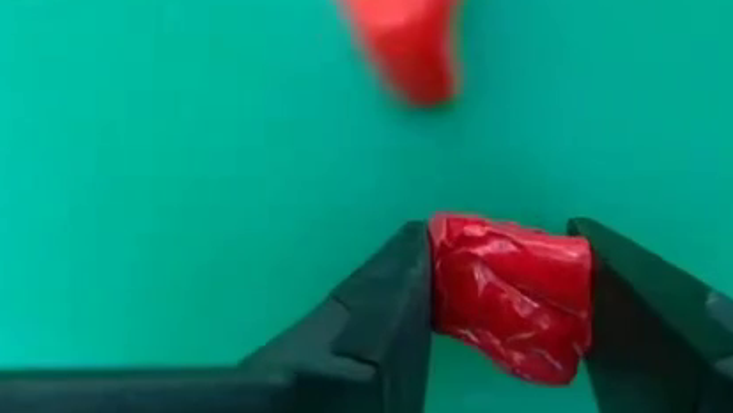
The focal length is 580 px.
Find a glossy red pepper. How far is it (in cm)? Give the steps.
Location: (512, 272)
Endpoints: (507, 368), (511, 223)
Span in pixels = sqrt((511 - 507)**2 + (368 - 223)**2) = 145 px
Actual span ~ 2.3 cm
Distance from the camera = focal length * actual span / span in pixels = 580 * 2.3 / 145 = 9.2 cm
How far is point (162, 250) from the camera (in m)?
0.120
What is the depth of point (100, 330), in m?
0.119
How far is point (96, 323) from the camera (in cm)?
11.9
